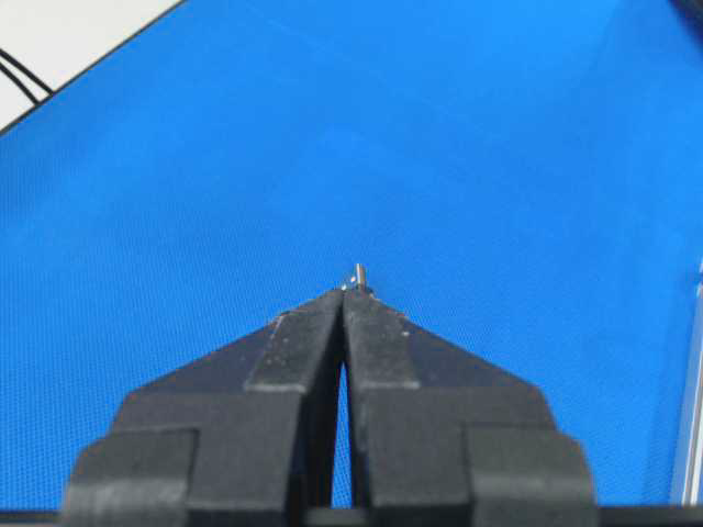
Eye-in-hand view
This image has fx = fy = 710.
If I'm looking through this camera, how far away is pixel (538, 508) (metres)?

0.078 metres

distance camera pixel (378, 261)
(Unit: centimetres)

28.9 centimetres

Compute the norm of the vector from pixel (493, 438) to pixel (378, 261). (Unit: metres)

0.210 metres

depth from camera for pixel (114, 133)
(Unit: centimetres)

30.3 centimetres

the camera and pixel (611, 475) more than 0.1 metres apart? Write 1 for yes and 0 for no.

1

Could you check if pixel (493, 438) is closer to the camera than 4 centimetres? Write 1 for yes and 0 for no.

0

